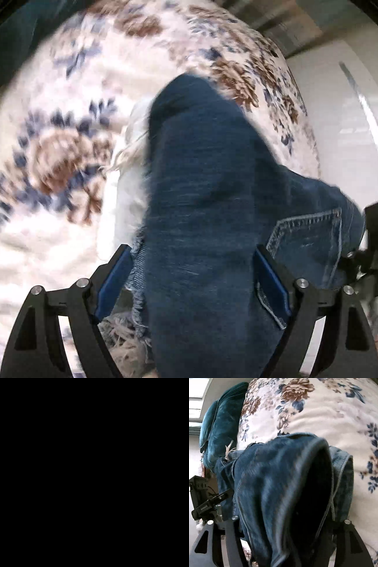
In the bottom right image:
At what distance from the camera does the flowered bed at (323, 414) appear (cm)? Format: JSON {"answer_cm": 17.5}
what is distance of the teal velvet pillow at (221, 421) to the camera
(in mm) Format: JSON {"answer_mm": 421}
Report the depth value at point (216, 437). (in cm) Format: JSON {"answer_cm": 41.3}
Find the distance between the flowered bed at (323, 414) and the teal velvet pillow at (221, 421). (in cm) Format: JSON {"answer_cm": 59.5}
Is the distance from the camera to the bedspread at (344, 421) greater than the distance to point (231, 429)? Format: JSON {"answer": false}
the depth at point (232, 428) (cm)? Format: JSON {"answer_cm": 46.5}
